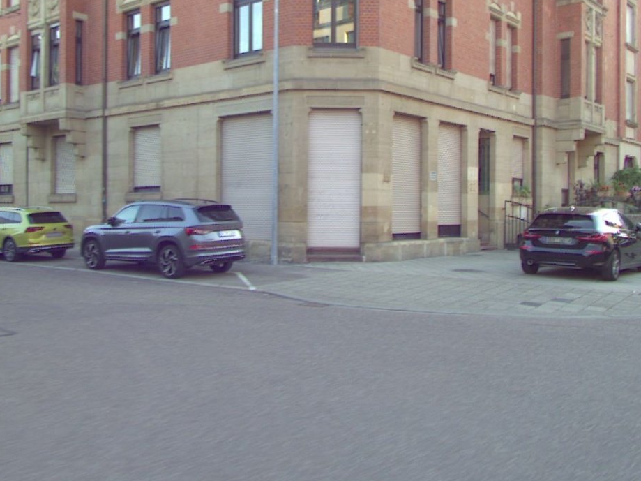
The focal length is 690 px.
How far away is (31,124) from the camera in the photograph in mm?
22971

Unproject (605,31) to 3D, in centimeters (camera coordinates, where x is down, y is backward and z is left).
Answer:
(-769, -2831, -1060)

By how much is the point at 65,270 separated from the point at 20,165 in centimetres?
1042

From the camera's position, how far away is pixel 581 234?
15037 mm

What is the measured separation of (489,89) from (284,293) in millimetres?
12992

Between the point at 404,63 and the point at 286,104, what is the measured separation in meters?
3.48

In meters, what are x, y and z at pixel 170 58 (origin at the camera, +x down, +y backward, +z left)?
(-5.19, -19.99, 4.45)

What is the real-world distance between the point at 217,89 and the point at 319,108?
9.82 ft

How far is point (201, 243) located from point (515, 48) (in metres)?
15.2

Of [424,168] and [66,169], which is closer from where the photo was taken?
[424,168]

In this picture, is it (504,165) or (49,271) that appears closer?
(49,271)

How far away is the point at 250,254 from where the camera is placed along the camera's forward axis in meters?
18.4

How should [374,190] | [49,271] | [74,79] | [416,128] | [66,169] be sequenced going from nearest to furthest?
[49,271] → [374,190] → [416,128] → [74,79] → [66,169]

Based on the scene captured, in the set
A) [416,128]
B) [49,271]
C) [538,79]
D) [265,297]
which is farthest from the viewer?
[538,79]

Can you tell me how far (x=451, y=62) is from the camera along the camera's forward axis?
21096 millimetres

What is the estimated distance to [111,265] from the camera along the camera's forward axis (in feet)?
55.3

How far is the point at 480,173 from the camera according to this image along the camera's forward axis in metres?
22.7

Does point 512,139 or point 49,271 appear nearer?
point 49,271

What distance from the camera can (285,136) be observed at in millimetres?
17634

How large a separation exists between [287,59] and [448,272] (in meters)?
6.51

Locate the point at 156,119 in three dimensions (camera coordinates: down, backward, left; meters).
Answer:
(-3.54, -20.37, 4.96)

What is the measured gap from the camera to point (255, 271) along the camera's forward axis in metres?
15.7

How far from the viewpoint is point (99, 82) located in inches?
853
